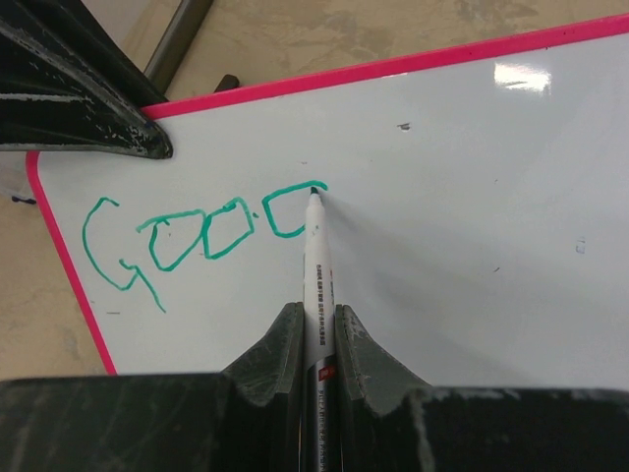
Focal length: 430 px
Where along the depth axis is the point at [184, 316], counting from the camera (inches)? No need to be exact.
9 in

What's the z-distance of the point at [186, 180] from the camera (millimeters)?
195 mm

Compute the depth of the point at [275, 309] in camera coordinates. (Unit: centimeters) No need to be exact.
21 cm

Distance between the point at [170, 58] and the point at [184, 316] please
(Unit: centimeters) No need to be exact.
29 cm

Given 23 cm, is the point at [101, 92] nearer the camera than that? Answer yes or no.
Yes

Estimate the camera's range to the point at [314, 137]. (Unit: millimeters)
172 mm

